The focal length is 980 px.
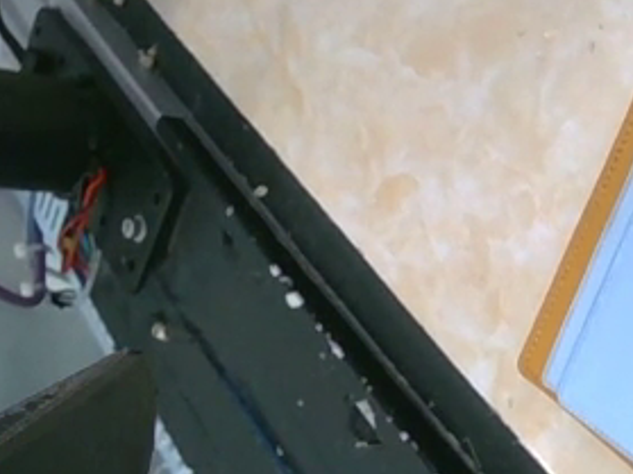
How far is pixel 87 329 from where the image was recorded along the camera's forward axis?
560 millimetres

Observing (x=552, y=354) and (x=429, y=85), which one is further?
(x=429, y=85)

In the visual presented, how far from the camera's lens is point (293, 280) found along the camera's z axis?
42.4 cm

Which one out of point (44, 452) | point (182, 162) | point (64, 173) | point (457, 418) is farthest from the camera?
point (64, 173)

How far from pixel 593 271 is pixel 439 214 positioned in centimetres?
7.9

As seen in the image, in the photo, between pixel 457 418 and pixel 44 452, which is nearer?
pixel 44 452

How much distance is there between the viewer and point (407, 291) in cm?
36.3

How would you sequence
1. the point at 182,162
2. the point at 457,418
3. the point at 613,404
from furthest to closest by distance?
1. the point at 182,162
2. the point at 457,418
3. the point at 613,404

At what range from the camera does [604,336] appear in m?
0.280

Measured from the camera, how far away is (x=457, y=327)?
1.120ft

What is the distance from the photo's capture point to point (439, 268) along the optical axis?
350 mm

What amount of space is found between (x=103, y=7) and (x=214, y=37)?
0.133m

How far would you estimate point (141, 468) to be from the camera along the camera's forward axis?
149mm

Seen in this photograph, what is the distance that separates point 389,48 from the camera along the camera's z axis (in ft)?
1.229

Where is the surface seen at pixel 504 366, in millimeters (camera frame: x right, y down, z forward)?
(63, 43, 324)

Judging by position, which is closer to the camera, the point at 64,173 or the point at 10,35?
the point at 64,173

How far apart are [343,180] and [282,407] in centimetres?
10.2

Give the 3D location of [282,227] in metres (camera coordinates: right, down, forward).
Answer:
(-0.013, -0.004, 0.443)

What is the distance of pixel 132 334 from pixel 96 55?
0.516 ft

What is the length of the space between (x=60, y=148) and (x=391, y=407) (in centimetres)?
24.4

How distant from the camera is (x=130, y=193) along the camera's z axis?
51.2 centimetres

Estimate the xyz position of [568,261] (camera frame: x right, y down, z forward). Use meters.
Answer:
(0.078, 0.008, 0.296)

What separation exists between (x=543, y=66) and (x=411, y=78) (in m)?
0.063
